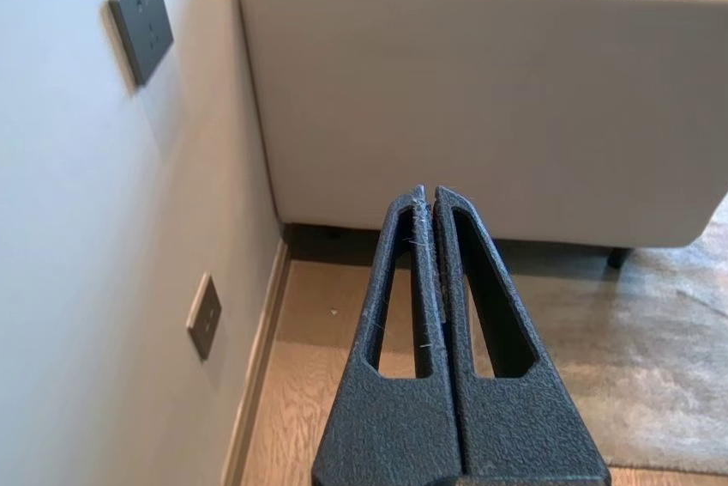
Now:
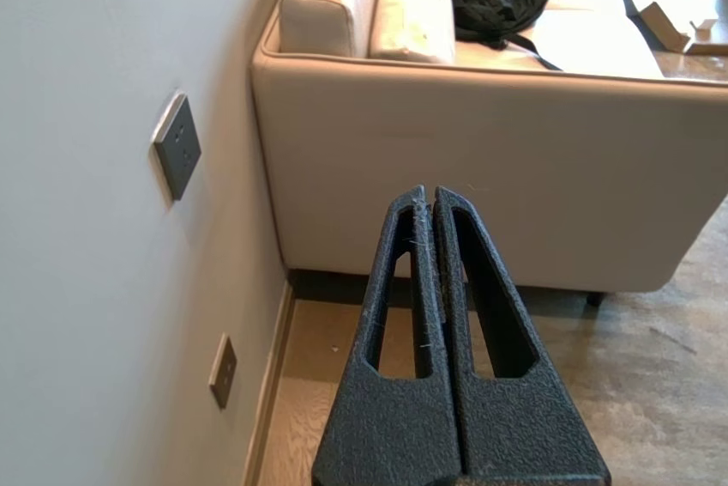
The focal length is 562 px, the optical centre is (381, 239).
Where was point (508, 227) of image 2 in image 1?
[526, 170]
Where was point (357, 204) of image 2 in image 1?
[358, 143]
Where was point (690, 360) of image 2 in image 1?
[722, 324]
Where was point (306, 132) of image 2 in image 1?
[300, 53]
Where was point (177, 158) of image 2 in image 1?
[141, 33]
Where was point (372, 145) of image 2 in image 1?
[375, 68]
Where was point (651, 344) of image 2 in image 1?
[678, 308]
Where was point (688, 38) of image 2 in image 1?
out of view
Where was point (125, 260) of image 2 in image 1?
[65, 132]
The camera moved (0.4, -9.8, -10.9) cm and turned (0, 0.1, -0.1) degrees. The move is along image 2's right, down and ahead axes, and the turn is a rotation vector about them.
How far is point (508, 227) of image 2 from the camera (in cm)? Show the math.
Same point in image 1: (526, 170)
Lens distortion: small
Corrected for the turn = (526, 170) rotated by (0, -0.1, 0.1) degrees = (525, 170)
Disparity in y = 170 − 227 = -57 px
Pixels from centre = 170 − 239 = -69 px
Depth = (focal length × move down − pixels from centre × move ahead) ÷ disparity = (562 × (-9.8) − (-69) × (-10.9)) ÷ (-57) = (-5507.6 − 752.1) ÷ (-57) = -6259.7 ÷ (-57) = 109.8 cm
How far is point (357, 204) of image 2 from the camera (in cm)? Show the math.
Same point in image 1: (358, 143)
Lens distortion: small
Corrected for the turn = (358, 143) rotated by (0, -0.1, 0.1) degrees = (357, 143)
Disparity in y = 143 − 204 = -61 px
Pixels from centre = 143 − 239 = -96 px
Depth = (focal length × move down − pixels from centre × move ahead) ÷ disparity = (562 × (-9.8) − (-96) × (-10.9)) ÷ (-61) = (-5507.6 − 1046.4) ÷ (-61) = -6554 ÷ (-61) = 107.4 cm
